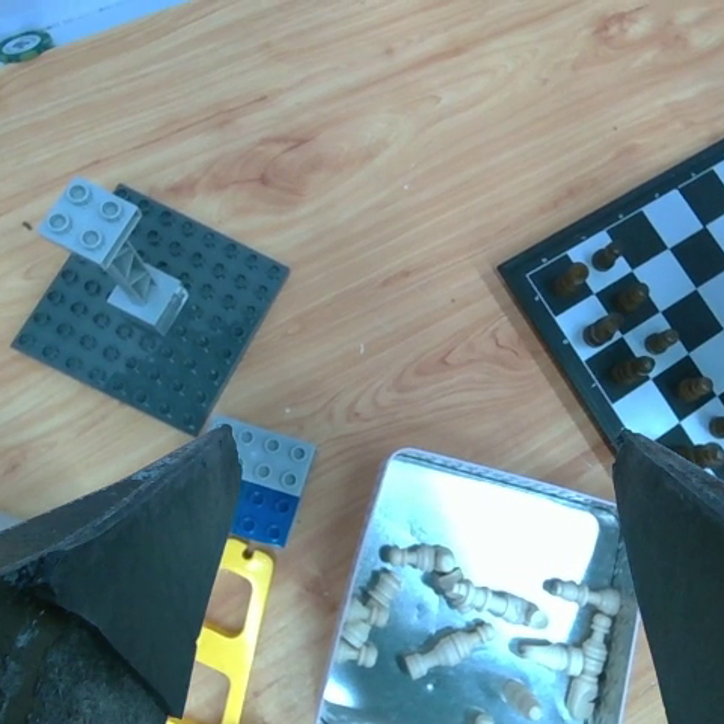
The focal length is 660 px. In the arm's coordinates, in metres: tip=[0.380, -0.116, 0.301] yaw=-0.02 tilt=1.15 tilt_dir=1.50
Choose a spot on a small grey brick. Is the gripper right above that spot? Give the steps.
Small grey brick: at (89, 219)
Where the gripper would land: (376, 503)
Offset right in the image: about -0.139 m
Offset up in the image: about 0.117 m
Image right, in the arm's axes = (cos(yaw), sin(yaw)) = (cos(-0.02), sin(-0.02)) = (1.000, -0.020)
Image up, in the arm's axes = (-sin(yaw), cos(yaw)) = (0.020, 1.000)
Move = offset right * image right + offset up * image up = -0.139 * (1.000, -0.020) + 0.117 * (0.020, 1.000) = (-0.137, 0.120) m
New position = tip + move = (0.380, -0.116) + (-0.137, 0.120) = (0.243, 0.004) m
Length of the move = sqrt((-0.137)^2 + 0.120^2) = 0.182 m
Lined up (within 0.02 m)? 0.182 >= 0.02, so no
